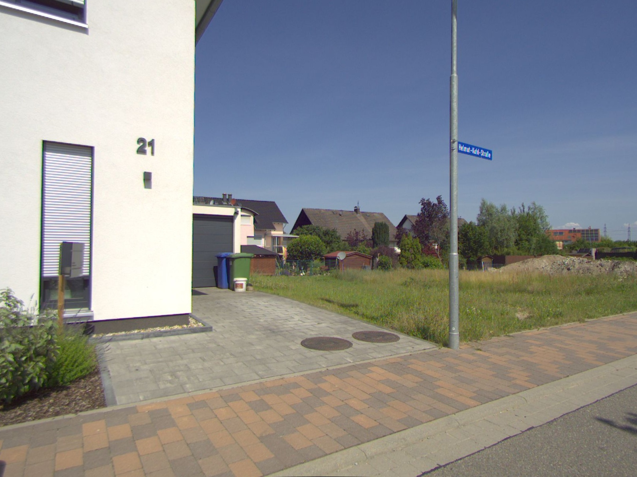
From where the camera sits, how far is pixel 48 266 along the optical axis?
5353mm

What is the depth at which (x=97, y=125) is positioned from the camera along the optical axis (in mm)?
5623

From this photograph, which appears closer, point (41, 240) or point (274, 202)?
point (41, 240)

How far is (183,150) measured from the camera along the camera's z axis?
6250 mm

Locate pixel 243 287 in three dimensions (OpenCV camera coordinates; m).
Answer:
(-2.15, 1.35, 11.29)

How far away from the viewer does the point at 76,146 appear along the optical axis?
219 inches

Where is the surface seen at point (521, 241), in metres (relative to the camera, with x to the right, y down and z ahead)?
(29.70, 0.42, 56.79)

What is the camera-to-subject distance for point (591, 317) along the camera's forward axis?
790 cm

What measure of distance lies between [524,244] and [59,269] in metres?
62.2

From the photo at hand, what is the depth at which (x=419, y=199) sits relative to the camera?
49.1 meters

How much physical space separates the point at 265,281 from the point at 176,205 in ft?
23.9

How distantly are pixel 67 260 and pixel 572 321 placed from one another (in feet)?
27.1

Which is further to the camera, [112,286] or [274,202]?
[274,202]

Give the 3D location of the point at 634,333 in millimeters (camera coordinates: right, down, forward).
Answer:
(5369, 1553, 6562)

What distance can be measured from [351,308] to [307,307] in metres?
0.96

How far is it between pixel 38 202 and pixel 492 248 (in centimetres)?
5814

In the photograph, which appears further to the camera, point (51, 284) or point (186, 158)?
point (186, 158)

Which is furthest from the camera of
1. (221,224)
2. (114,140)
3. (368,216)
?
(368,216)

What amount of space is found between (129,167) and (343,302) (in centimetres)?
530

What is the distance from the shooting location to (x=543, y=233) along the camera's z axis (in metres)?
60.3

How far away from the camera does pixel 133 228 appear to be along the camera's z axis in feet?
19.3

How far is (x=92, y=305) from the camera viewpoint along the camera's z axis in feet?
18.1

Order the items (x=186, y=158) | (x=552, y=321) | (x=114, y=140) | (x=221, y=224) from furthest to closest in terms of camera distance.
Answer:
(x=221, y=224) → (x=552, y=321) → (x=186, y=158) → (x=114, y=140)
